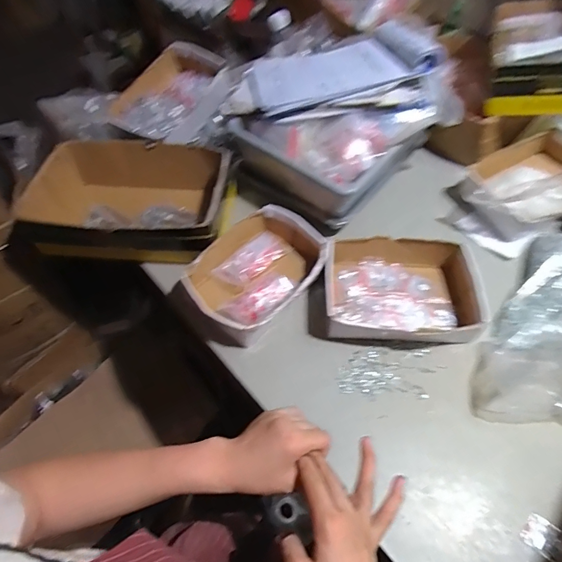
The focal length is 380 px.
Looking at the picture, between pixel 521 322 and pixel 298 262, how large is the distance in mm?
385

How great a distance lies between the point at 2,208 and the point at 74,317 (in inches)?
13.65

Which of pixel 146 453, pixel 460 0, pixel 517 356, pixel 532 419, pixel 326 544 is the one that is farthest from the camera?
pixel 460 0

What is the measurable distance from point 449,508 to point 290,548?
0.26m

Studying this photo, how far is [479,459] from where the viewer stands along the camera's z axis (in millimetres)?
532

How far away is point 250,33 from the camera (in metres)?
1.27

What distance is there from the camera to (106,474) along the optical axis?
0.40m

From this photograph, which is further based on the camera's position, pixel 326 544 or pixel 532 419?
pixel 532 419

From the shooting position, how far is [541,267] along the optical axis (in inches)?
26.17

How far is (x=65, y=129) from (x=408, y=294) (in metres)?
0.80

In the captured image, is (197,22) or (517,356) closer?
(517,356)

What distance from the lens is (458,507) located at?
0.50 m

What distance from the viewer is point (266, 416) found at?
1.470ft

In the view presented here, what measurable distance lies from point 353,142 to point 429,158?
29.1cm

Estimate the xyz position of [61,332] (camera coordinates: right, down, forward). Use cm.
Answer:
(-57.2, 13.5, 100.0)

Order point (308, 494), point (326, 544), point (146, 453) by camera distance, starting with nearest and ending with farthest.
point (326, 544) < point (308, 494) < point (146, 453)

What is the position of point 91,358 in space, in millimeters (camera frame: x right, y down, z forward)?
(-533, 219, 1082)

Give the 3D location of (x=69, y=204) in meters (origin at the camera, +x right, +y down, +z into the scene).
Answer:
(-0.466, -0.169, 0.845)

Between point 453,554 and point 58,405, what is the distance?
1015mm

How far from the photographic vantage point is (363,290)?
2.224 feet

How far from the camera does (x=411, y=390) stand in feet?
1.91

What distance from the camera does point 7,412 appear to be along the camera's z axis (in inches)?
39.44

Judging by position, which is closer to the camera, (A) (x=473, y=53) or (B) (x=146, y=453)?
(B) (x=146, y=453)
